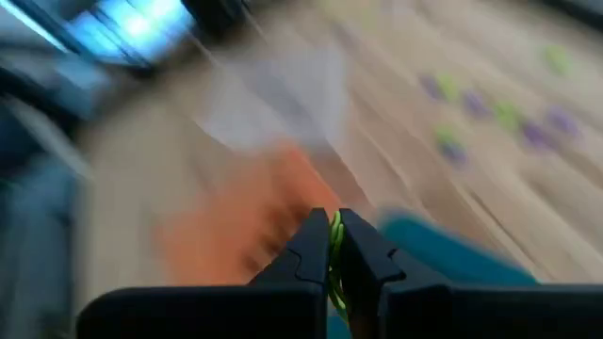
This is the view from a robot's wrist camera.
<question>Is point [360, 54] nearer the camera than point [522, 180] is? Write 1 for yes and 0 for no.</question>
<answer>0</answer>
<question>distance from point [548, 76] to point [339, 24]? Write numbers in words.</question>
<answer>twelve inches</answer>
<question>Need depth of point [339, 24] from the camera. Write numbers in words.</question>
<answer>twenty inches</answer>
